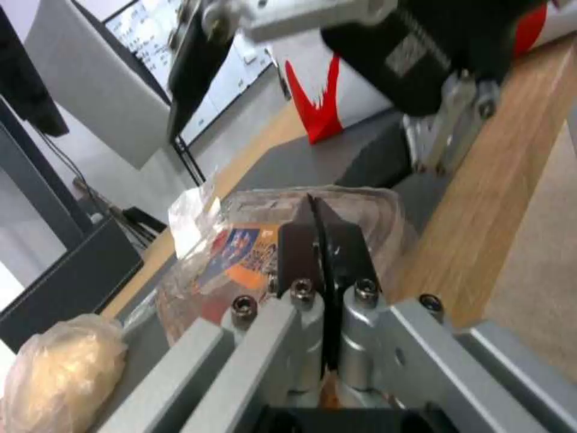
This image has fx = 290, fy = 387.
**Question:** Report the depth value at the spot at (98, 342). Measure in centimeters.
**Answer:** 25.0 cm.

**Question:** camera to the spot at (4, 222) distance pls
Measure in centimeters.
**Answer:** 64.4 cm.

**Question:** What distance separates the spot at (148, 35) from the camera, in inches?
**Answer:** 91.9 in.

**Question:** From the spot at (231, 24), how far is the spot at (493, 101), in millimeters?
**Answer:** 89 mm.

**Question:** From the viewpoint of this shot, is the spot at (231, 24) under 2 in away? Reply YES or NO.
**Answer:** NO.

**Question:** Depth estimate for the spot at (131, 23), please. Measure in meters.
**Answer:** 2.269 m.

